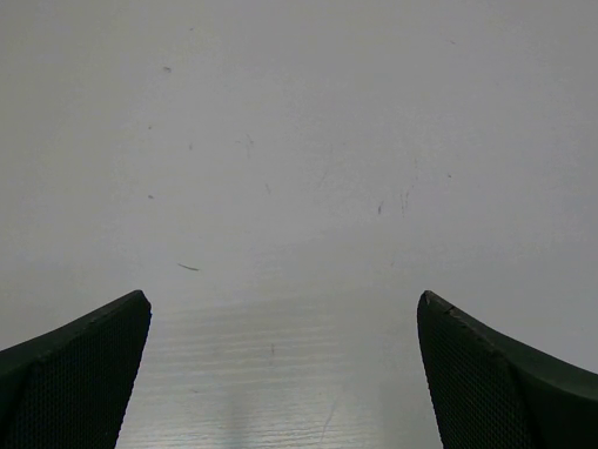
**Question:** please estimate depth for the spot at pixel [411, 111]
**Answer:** 11.9 inches.

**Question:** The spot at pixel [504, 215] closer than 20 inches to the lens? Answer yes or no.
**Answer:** Yes.

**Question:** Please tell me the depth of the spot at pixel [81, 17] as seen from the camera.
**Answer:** 14.6 inches.

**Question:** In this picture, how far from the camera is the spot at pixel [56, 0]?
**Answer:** 15.1 inches.

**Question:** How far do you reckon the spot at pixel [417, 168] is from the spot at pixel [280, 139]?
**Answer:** 3.4 inches.

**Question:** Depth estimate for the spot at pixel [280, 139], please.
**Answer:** 11.6 inches.

